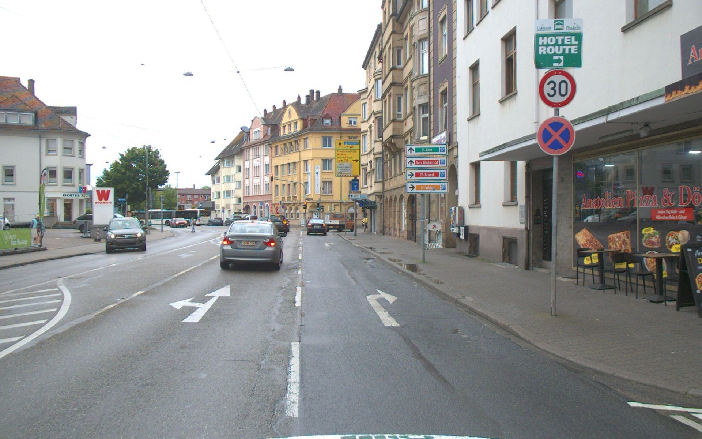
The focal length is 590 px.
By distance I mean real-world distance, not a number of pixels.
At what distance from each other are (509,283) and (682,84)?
5404mm

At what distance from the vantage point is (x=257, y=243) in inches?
640

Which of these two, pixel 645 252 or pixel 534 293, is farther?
pixel 534 293

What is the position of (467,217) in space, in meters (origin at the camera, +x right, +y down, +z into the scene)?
(4.48, 0.07, 23.81)

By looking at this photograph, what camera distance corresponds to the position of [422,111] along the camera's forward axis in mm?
31444

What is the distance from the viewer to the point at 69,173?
7550 centimetres

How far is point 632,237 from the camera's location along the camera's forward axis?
11.8m

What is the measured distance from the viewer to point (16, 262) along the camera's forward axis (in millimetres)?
20696

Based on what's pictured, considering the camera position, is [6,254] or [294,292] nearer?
[294,292]

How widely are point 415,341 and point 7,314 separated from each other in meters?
6.42

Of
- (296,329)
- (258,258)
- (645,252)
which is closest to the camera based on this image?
(296,329)

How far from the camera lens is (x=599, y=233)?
1298 cm

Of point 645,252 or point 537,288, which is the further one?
point 537,288

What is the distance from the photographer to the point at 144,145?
79946mm

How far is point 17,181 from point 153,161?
16250 mm

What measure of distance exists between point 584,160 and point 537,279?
2.85 m

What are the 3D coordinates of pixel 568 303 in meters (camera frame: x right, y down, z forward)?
(3.66, 1.45, 10.18)

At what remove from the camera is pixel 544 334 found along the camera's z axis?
8.34 m

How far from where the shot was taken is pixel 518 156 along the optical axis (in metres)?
16.7

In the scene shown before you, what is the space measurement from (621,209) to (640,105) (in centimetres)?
464

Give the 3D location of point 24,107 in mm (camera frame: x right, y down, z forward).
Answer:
(-39207, -12232, 69710)

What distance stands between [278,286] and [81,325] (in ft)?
17.9

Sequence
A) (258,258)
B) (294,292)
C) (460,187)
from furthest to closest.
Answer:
(460,187) > (258,258) > (294,292)
